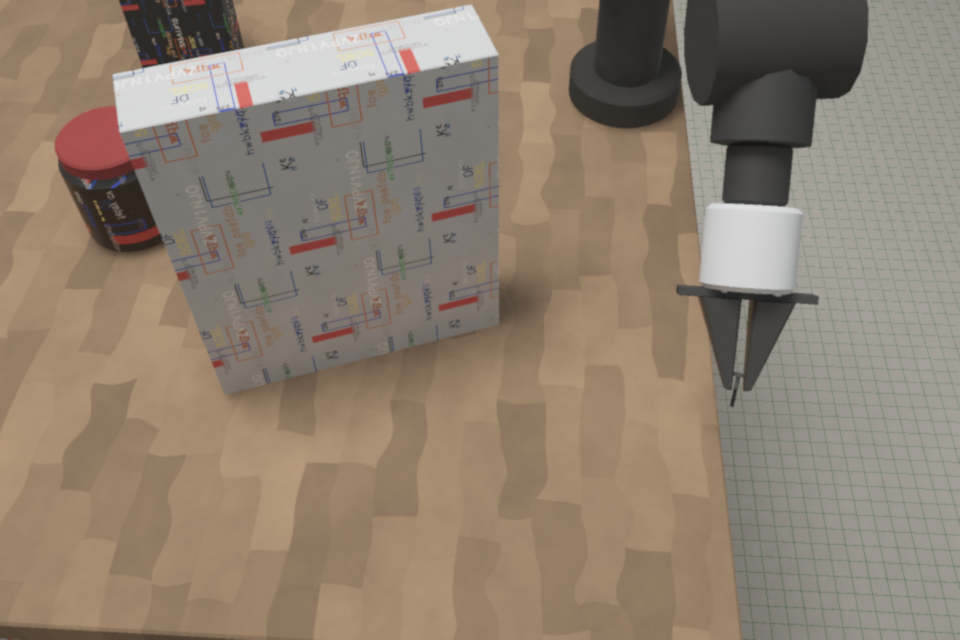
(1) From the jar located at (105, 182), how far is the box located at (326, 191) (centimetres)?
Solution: 26.3 centimetres
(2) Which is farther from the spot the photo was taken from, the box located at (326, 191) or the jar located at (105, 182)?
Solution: the jar
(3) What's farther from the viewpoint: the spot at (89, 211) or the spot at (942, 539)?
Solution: the spot at (942, 539)
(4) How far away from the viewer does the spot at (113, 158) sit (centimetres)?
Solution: 78.4 centimetres
